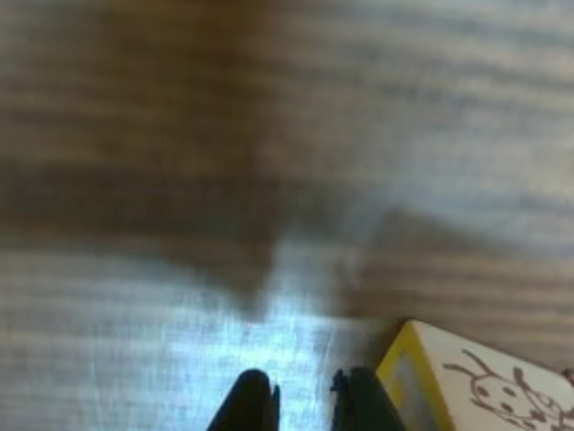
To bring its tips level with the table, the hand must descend 1.6cm.
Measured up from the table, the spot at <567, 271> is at 0.0cm.
